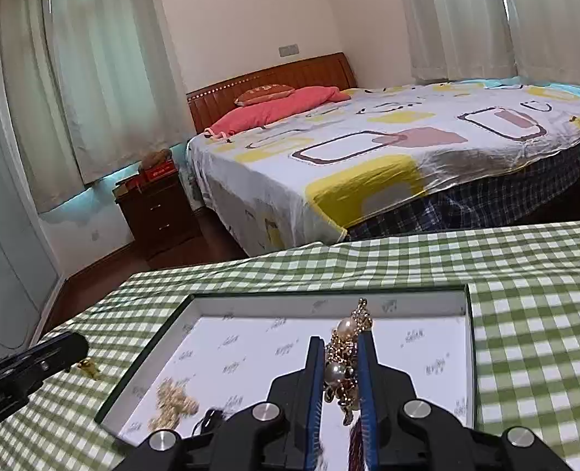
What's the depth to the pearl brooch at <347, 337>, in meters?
0.128 m
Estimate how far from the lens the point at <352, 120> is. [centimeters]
110.8 cm
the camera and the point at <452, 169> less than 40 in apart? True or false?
true
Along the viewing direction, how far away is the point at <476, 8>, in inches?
48.0 in
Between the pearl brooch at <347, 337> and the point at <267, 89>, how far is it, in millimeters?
2281 mm
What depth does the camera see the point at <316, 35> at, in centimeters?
251.1 cm
